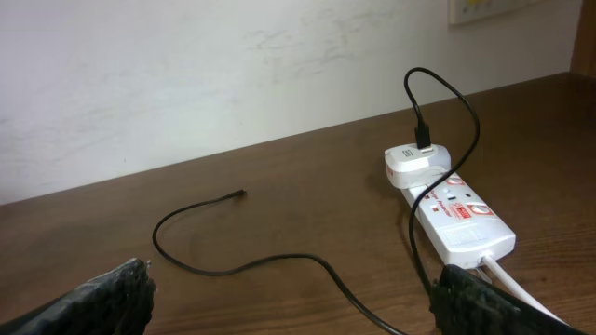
**Question:** Give me the direct distance from the socket near (463, 221) to the white wall near (233, 64). Give it in m.
**Answer:** approx 0.454 meters

**Question:** Which is farther out, the socket near (463, 221) or the white wall near (233, 64)?
**Answer:** Looks like the white wall.

**Question:** Say which is more distant from the camera: the point at (128, 111) or the point at (140, 227).
**Answer:** That's the point at (128, 111).

**Question:** In this picture, how far from the camera is the point at (408, 146) (m)?
**Answer:** Estimated at 0.366 meters.

**Question:** How far from the camera would you say the point at (245, 33) is (m)?
**Answer:** Maybe 0.532 meters.

